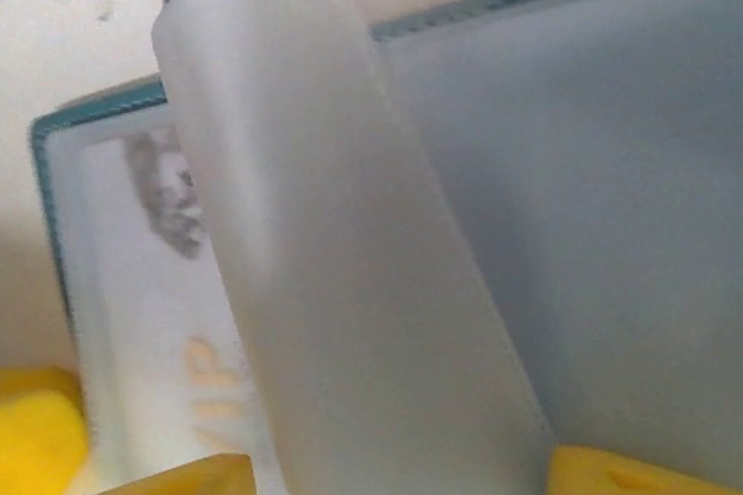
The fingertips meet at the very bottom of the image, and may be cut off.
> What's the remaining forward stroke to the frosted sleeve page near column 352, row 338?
1.3 cm
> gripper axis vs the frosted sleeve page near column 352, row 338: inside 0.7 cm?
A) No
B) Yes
A)
